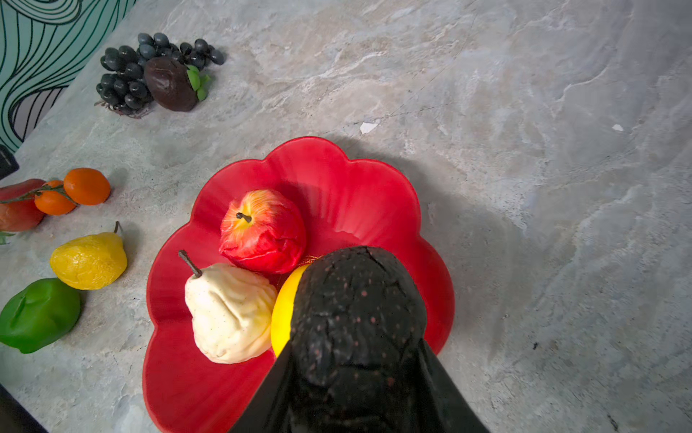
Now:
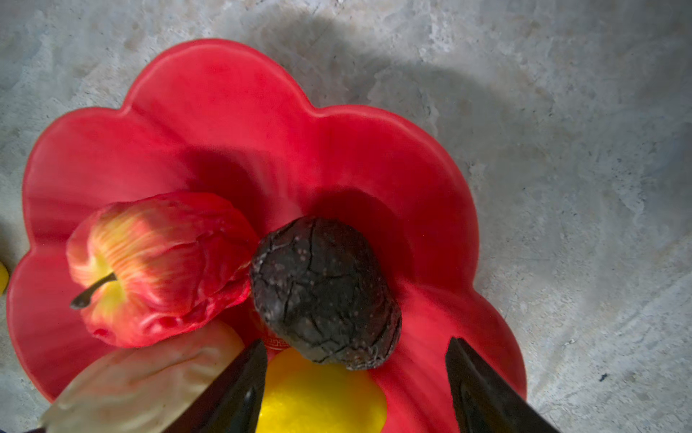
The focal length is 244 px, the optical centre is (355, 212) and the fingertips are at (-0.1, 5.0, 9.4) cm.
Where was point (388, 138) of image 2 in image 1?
[380, 172]
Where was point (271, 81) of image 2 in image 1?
[331, 152]
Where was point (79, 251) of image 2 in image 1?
[237, 203]
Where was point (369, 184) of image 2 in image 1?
[371, 202]
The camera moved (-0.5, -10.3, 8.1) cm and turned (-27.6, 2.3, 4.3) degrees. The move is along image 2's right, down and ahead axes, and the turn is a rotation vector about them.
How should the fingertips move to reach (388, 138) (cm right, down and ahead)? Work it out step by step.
In image 1: (380, 172)
Lens distortion: small
Corrected for the turn = (380, 172) rotated by (27.6, -2.3, -4.3) degrees = (366, 27)
Shift in y = 27 − 138 = -111 px
Pixels from centre = 27 − 212 = -185 px
Depth = (focal length × move down − pixels from centre × move ahead) ÷ shift = (244 × (-10.3) − (-185) × 8.1) ÷ (-111) = (-2513.2 − (-1498.5)) ÷ (-111) = -1014.7 ÷ (-111) = 9.1 cm
Right of the camera ≈ 1.2 cm
Down from the camera ≈ -2.6 cm
Offset = (right, down, depth) − fingertips = (1.2, -2.6, 9.1) − (-0.1, 5.0, 9.4) = (1.3, -7.6, -0.3) cm
Would the fingertips close on that exact spot? no
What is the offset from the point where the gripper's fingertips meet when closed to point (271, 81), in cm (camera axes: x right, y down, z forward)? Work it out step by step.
In image 1: (331, 152)
Lens distortion: small
Corrected for the turn = (331, 152) rotated by (27.6, -2.3, -4.3) degrees = (301, -1)
Shift in y = -1 − 81 = -82 px
Pixels from centre = -1 − 212 = -213 px
Depth = (focal length × move down − pixels from centre × move ahead) ÷ shift = (244 × (-10.3) − (-213) × 8.1) ÷ (-82) = (-2513.2 − (-1725.3)) ÷ (-82) = -787.9 ÷ (-82) = 9.6 cm
Right of the camera ≈ -3.3 cm
Down from the camera ≈ -4.8 cm
Offset = (right, down, depth) − fingertips = (-3.3, -4.8, 9.6) − (-0.1, 5.0, 9.4) = (-3.2, -9.8, 0.2) cm
Would the fingertips close on that exact spot? no
